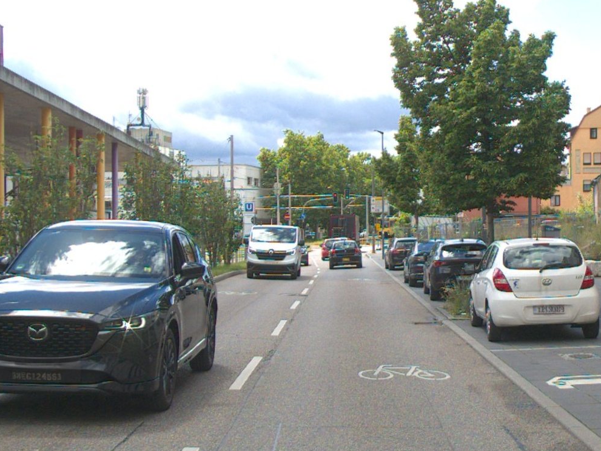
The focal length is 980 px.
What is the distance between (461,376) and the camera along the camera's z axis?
1136cm

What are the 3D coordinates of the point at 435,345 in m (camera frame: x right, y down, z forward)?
(2.02, 1.71, 14.51)

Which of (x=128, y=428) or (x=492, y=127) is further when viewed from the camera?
(x=492, y=127)

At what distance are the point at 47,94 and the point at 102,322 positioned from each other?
22.1 m

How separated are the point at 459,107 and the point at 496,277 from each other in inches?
211

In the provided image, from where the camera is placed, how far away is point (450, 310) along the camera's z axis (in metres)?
20.2

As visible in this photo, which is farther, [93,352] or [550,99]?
[550,99]

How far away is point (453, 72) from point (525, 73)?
9.99ft

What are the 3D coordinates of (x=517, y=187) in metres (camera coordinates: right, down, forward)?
(4.16, -0.69, 18.54)

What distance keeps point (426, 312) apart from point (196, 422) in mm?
12811

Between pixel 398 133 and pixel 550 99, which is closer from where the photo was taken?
pixel 550 99

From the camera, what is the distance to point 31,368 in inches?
333

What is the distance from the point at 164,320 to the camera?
8.88 m

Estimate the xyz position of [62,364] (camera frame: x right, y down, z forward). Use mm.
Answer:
(-1992, 1111, 8446)

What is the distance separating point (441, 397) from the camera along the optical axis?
32.3ft

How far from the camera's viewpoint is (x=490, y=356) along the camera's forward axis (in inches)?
508

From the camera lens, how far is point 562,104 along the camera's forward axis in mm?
20309

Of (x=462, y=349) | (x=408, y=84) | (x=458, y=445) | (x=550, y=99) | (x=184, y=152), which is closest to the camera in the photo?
(x=458, y=445)

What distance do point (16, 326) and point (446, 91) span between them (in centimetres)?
1355

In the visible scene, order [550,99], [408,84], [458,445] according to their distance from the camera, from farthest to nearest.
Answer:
[408,84]
[550,99]
[458,445]

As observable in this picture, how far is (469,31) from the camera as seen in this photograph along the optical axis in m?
20.5

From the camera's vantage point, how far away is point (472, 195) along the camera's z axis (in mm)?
20012

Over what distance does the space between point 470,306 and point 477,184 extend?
235 centimetres
